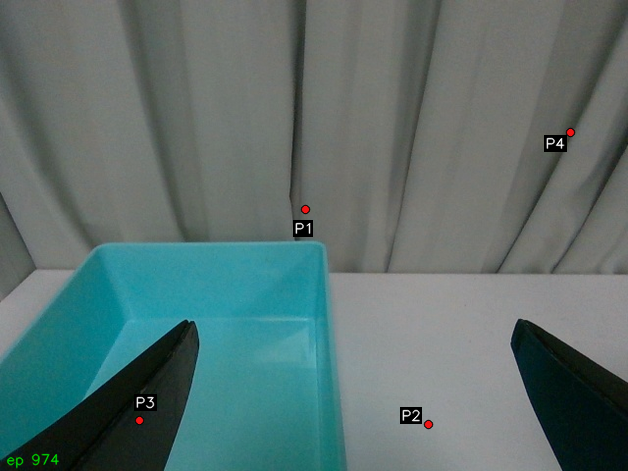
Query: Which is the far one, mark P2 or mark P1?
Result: mark P1
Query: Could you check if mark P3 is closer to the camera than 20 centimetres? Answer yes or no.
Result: yes
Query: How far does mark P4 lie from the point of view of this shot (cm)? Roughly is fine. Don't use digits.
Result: forty-four centimetres
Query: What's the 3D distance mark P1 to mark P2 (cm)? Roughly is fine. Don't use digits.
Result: twenty-six centimetres
